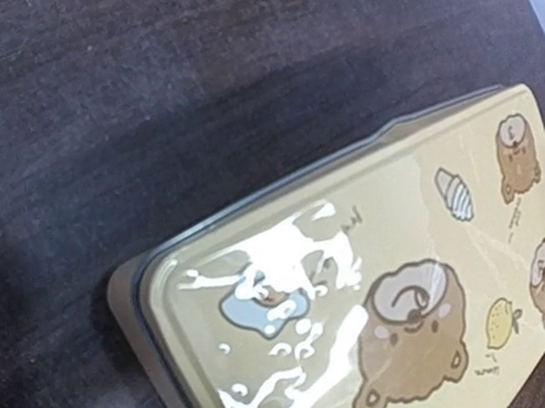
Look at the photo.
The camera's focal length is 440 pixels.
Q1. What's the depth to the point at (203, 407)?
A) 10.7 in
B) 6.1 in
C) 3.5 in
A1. C) 3.5 in

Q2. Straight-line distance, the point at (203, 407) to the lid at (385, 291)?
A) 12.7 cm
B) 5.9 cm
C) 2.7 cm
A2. B) 5.9 cm

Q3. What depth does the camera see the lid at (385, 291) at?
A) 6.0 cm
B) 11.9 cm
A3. B) 11.9 cm

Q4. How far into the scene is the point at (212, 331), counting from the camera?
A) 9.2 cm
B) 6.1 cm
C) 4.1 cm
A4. A) 9.2 cm

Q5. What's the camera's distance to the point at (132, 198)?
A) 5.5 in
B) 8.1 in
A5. A) 5.5 in

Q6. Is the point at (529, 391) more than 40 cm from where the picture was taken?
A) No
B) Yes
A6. A) No

